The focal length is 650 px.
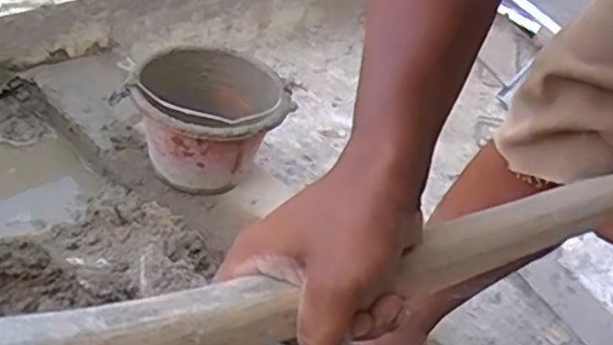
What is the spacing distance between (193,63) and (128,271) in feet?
1.313

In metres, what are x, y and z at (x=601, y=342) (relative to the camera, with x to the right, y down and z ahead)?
(0.452, 0.262, 1.068)

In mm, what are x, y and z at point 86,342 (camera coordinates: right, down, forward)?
(-93, 71, 268)

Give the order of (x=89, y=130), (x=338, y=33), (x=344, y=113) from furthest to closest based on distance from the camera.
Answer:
(x=338, y=33)
(x=344, y=113)
(x=89, y=130)

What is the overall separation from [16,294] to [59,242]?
0.165 m

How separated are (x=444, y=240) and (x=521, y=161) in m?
0.271

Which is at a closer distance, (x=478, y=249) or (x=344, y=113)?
(x=478, y=249)

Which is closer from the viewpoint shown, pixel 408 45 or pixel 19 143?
pixel 408 45

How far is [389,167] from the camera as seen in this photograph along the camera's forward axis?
32.7cm

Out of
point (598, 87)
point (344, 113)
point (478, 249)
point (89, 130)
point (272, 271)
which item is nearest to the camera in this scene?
point (272, 271)

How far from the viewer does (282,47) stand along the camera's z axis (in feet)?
5.662

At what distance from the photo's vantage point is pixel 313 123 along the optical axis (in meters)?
1.469

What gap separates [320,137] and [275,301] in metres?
1.110

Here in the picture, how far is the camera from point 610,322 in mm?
1042

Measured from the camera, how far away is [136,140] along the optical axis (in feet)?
3.658

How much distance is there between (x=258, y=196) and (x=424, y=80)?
729mm

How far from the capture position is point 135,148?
109.9 cm

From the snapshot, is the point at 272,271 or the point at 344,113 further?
the point at 344,113

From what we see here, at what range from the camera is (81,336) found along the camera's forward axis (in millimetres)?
268

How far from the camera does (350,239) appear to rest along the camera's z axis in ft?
1.009

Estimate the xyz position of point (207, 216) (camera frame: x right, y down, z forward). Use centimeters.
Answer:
(-15.9, 6.8, 101.1)

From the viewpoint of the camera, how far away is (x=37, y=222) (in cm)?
102.1

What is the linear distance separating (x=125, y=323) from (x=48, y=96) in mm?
1026
